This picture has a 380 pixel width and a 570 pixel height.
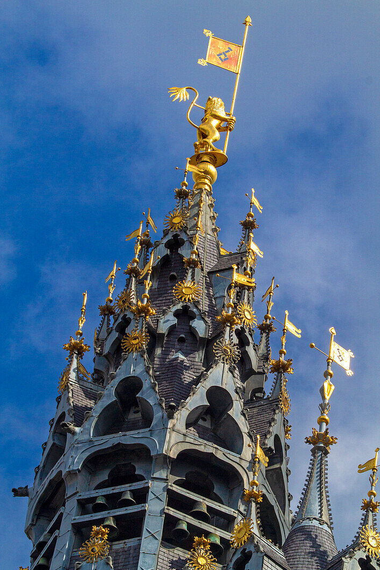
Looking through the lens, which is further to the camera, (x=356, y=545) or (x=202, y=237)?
(x=202, y=237)

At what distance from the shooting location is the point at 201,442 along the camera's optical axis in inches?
1715

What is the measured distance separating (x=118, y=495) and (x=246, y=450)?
4.32 meters

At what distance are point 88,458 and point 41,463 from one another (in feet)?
13.9

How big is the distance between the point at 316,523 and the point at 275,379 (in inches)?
358

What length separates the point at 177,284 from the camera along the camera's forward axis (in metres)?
50.8

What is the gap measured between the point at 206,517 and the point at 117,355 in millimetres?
9252

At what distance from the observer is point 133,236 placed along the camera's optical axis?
55377mm

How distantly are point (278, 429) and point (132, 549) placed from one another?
830 centimetres

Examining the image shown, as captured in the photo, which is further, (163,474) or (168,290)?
(168,290)

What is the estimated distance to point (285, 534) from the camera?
4619cm

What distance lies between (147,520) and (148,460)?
263cm

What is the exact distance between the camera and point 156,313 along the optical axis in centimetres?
5057

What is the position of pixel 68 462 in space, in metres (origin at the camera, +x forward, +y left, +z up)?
(44.01, 3.76, -5.48)

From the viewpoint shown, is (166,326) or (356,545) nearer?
(356,545)

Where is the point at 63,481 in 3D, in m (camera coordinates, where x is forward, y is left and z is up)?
(45.08, 4.00, -6.20)

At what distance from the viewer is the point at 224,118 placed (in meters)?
60.7

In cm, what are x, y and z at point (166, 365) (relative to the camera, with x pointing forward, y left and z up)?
(4760, 77, -267)

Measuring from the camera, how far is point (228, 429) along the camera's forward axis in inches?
1782

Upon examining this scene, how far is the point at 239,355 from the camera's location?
4869 cm

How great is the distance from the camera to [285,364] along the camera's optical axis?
167ft
